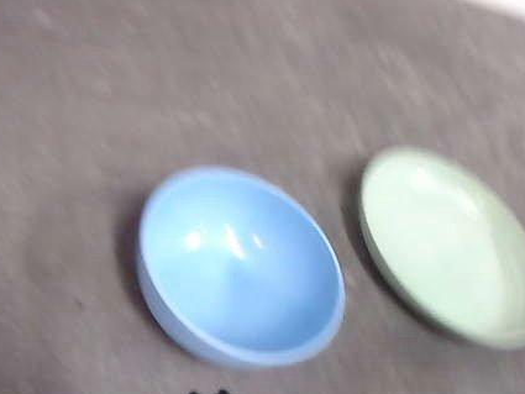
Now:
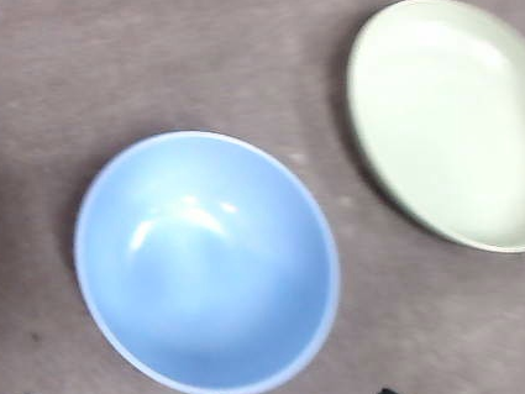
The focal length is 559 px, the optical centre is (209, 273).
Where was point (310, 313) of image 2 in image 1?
[315, 326]
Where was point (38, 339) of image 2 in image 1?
[81, 306]
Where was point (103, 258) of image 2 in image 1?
[151, 249]
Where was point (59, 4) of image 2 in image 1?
[146, 90]
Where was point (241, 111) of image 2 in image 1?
hidden
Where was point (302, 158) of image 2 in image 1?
hidden
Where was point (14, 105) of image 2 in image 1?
[99, 142]
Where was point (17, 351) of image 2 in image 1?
[62, 310]
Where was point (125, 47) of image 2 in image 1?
[188, 128]
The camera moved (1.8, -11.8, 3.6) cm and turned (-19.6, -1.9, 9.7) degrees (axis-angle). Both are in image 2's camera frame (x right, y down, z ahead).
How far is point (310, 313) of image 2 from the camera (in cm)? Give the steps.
Same point in image 1: (315, 326)
Lens distortion: small
Without the rotation = (315, 326) rotated by (19.6, 1.9, -9.7) degrees = (329, 111)
Parallax in y = 111 − 313 = -202 px
Pixels from centre = 111 − 273 = -162 px
Depth = (focal length × move down − pixels from centre × move ahead) / parallax = (559 × (-11.8) − (-162) × 3.6) / (-202) = (-6596.2 − (-583.2)) / (-202) = -6013 / (-202) = 29.8 cm
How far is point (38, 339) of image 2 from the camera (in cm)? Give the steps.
Same point in image 1: (81, 306)
Lens distortion: small
Without the rotation = (81, 306) rotated by (19.6, 1.9, -9.7) degrees = (88, 132)
Parallax in y = 132 − 339 = -207 px
Pixels from centre = 132 − 273 = -141 px
Depth = (focal length × move down − pixels from centre × move ahead) / parallax = (559 × (-11.8) − (-141) × 3.6) / (-207) = (-6596.2 − (-507.6)) / (-207) = -6088.6 / (-207) = 29.4 cm
